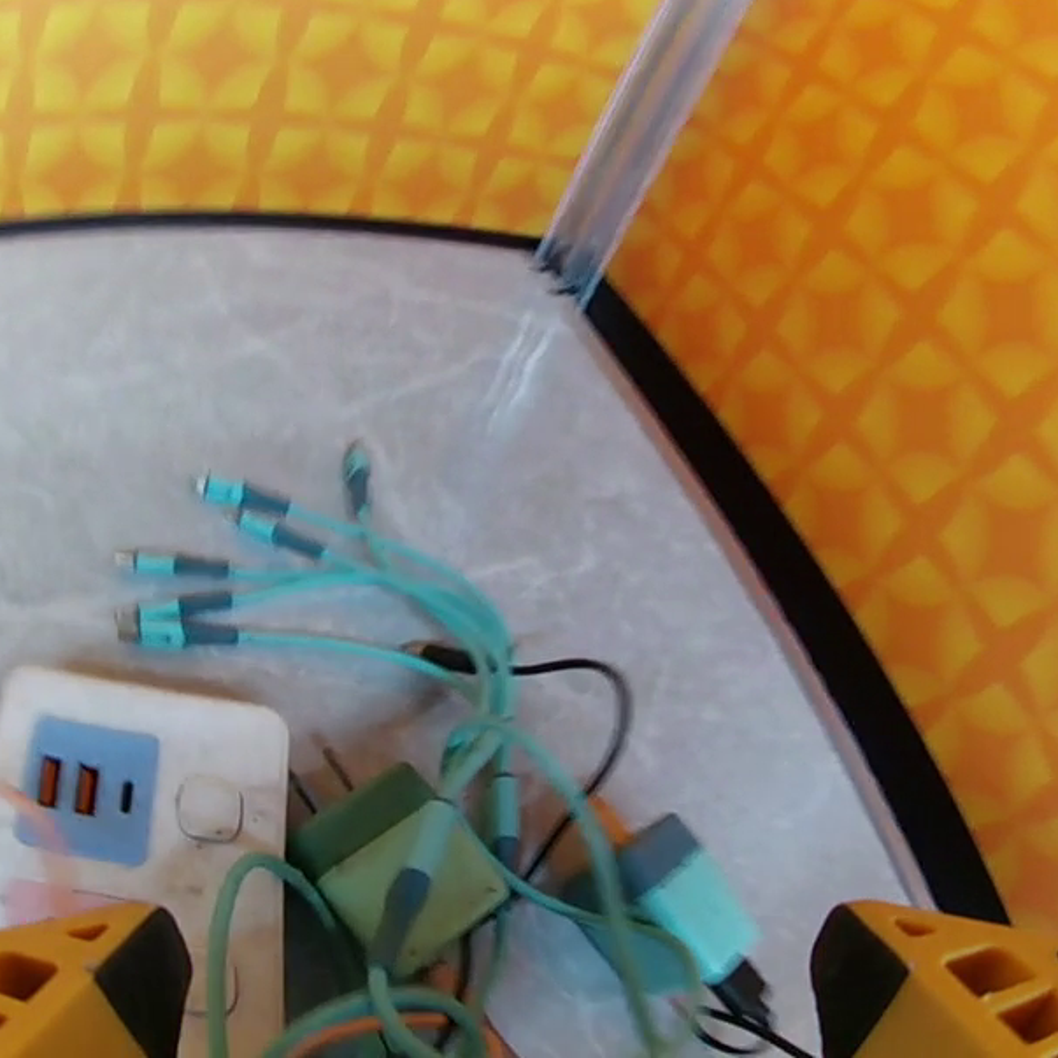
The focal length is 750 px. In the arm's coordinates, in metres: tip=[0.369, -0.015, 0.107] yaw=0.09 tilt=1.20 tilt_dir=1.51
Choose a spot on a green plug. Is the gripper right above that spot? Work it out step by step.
Green plug: at (397, 869)
Going straight down, the gripper lands at: (428, 972)
Gap right in the image ≈ -0.003 m
Gap up in the image ≈ 0.024 m
Image right, in the arm's axes = (cos(yaw), sin(yaw)) = (cos(0.09), sin(0.09)) = (0.996, 0.090)
Image up, in the arm's axes = (-sin(yaw), cos(yaw)) = (-0.090, 0.996)
Move = gap right × image right + gap up × image up = -0.003 × (0.996, 0.090) + 0.024 × (-0.090, 0.996) = (-0.005, 0.024) m
Goal = tip + move = (0.369, -0.015) + (-0.005, 0.024) = (0.364, 0.009) m
Distance to move = √((-0.005)² + 0.024²) = 0.025 m
Lined up (within 0.02 m)? 0.025 ≥ 0.02, so no
